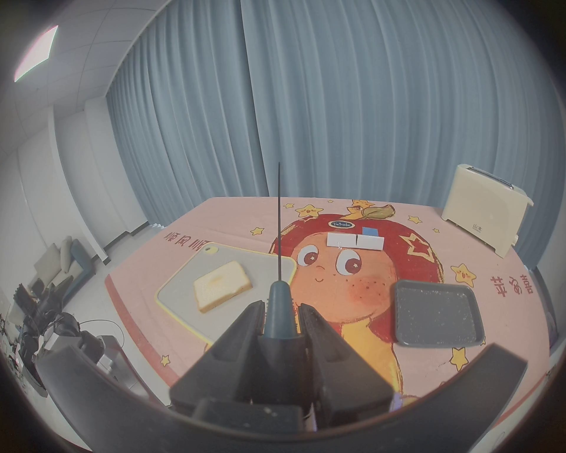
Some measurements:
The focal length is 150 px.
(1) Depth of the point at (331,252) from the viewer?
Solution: It's roughly 29.7 centimeters from the lens.
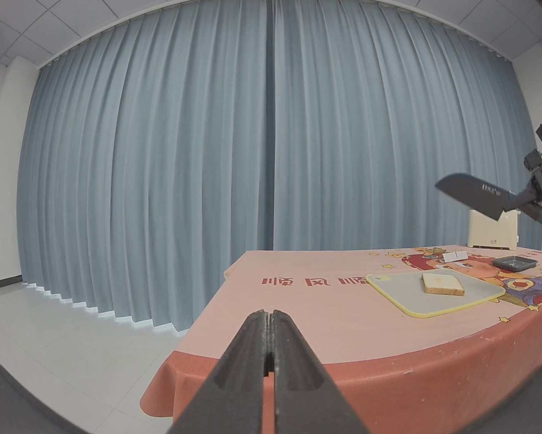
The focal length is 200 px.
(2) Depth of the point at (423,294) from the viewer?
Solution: It's roughly 30.5 centimeters from the lens.
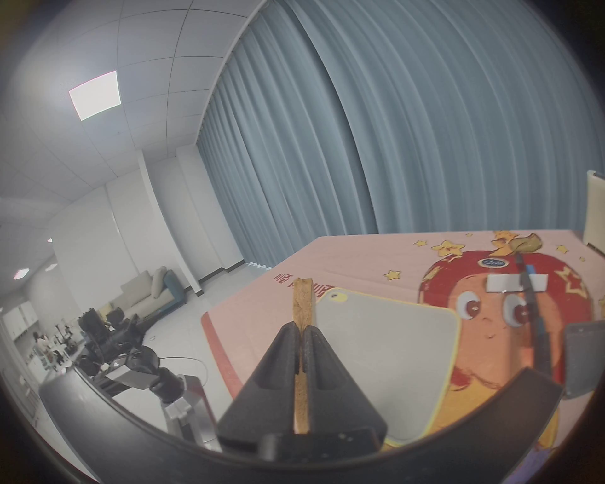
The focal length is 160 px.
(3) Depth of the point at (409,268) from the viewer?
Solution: It's roughly 31.8 centimeters from the lens.
